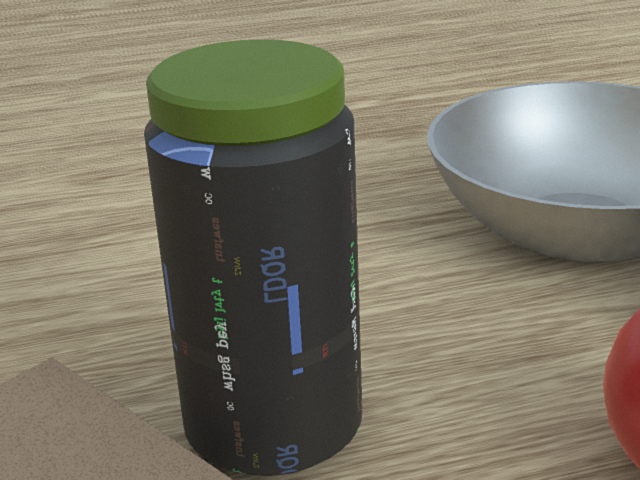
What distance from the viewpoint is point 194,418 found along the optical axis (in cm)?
38.6

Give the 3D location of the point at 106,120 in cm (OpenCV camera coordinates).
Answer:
(-15.2, -8.5, 72.4)

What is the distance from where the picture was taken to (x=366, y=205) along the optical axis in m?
0.59

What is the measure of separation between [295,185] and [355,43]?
0.55m

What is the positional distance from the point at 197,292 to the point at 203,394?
4.5 cm

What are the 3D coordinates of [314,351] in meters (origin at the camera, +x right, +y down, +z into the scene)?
(-0.002, 0.040, 0.362)

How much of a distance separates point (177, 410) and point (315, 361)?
91 millimetres

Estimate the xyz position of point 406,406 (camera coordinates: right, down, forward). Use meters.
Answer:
(0.036, 0.069, 0.424)

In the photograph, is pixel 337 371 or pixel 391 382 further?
pixel 391 382

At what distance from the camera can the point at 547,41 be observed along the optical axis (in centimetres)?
83.7

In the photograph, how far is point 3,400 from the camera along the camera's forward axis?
405mm

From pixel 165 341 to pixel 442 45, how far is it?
0.46m

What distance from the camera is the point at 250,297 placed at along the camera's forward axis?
1.132ft

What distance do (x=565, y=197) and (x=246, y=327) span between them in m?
0.29

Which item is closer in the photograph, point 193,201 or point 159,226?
point 193,201

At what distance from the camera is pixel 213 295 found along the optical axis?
1.141 ft

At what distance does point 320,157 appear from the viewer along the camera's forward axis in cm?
33.1

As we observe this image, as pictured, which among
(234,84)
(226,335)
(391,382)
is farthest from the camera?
(391,382)

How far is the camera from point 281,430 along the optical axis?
0.37 meters

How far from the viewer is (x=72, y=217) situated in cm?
59.1

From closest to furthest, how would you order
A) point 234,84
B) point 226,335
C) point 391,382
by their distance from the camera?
point 234,84 → point 226,335 → point 391,382

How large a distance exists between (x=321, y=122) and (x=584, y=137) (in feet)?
1.02
